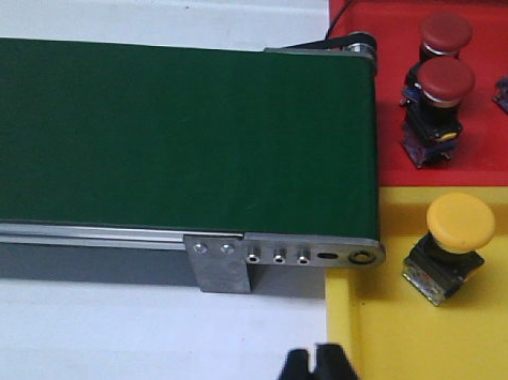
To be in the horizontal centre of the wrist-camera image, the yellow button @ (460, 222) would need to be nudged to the left.
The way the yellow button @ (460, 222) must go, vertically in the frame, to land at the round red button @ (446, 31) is up.
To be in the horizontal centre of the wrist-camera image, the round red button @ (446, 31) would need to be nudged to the left.
